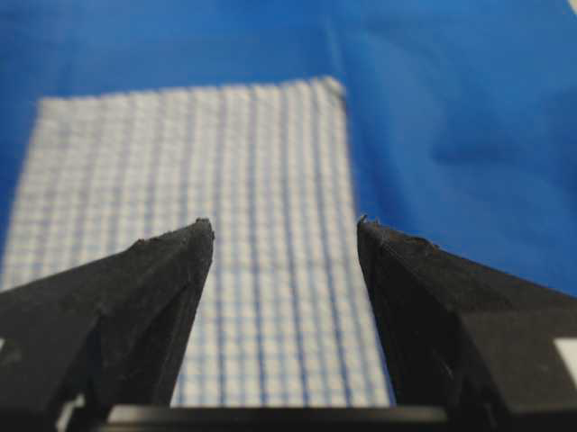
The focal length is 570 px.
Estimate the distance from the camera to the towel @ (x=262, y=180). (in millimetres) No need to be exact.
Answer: About 431 mm
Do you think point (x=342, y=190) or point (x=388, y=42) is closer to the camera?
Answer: Point (x=342, y=190)
